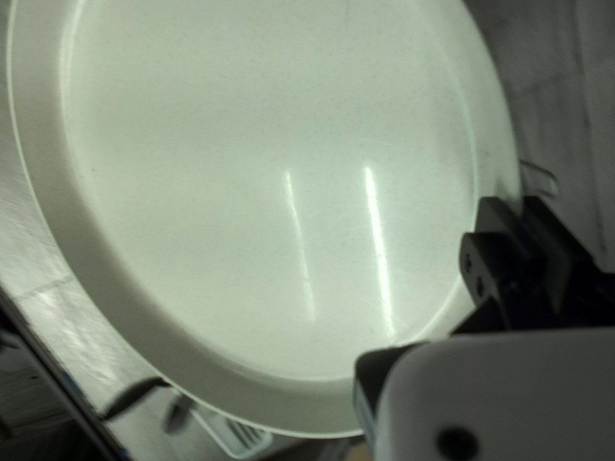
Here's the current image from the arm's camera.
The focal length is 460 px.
farther from camera (the plate seen at x=261, y=188 vs the spot at x=33, y=381) = The spot at x=33, y=381.
greater camera distance (the spot at x=445, y=293, the spot at x=245, y=279) = The spot at x=245, y=279.
the spot at x=488, y=401 vs the spot at x=276, y=330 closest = The spot at x=488, y=401.
range to the spot at x=15, y=318 = 47 cm.
direct distance the plate seen at x=261, y=188–the spot at x=245, y=279 = 5 cm.
camera-to-spot at x=337, y=167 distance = 19 cm.
